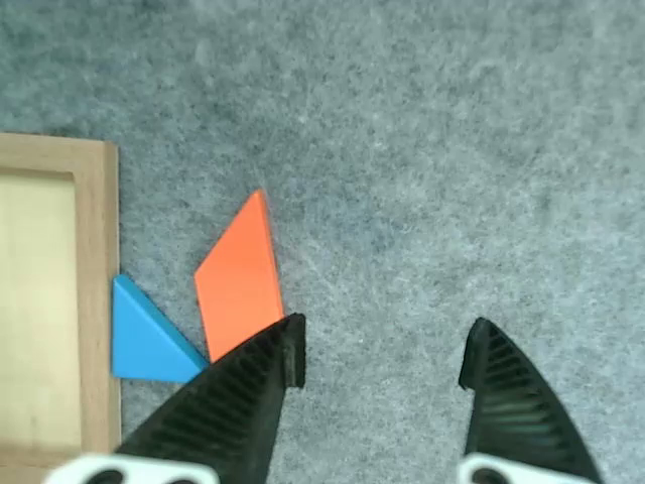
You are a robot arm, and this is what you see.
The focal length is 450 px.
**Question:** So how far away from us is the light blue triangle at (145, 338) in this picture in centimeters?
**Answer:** approximately 15.0 cm

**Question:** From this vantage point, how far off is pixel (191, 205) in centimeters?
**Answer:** approximately 15.0 cm

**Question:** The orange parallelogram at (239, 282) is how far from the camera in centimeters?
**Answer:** approximately 14.7 cm

